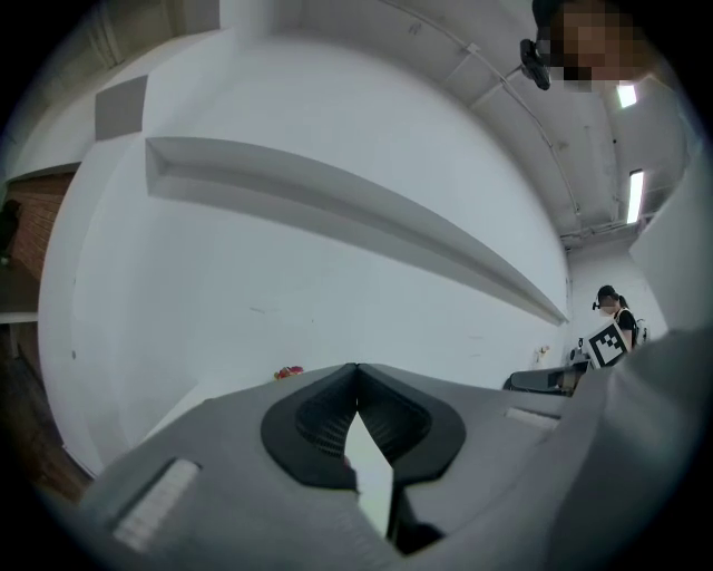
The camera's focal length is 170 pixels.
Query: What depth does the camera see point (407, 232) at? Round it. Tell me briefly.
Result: Point (407, 232) is at a depth of 0.72 m.
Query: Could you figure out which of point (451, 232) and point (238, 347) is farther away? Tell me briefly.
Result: Of the pair point (451, 232) and point (238, 347), the one farther out is point (451, 232).
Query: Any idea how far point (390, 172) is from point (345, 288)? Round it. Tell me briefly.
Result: As the crow flies, point (390, 172) to point (345, 288) is 0.44 m.
